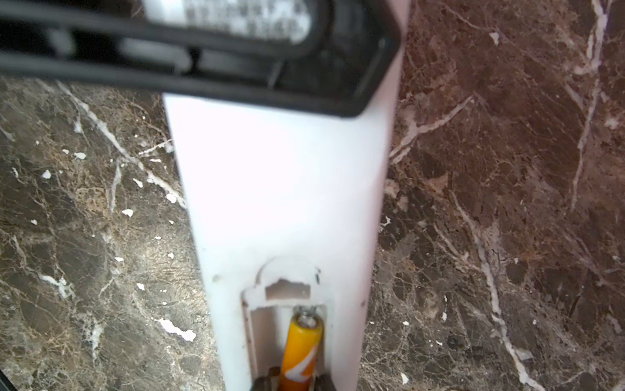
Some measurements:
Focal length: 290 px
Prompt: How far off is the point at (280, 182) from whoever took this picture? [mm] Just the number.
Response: 61

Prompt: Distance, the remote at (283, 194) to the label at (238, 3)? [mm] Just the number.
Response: 32

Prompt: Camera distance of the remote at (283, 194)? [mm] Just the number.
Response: 62

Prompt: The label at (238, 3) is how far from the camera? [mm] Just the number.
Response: 46

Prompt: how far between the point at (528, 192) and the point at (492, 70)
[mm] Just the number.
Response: 87

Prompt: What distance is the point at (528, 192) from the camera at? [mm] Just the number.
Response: 226

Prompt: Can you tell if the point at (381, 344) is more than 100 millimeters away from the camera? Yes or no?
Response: yes

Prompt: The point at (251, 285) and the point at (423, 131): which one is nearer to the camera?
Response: point at (251, 285)

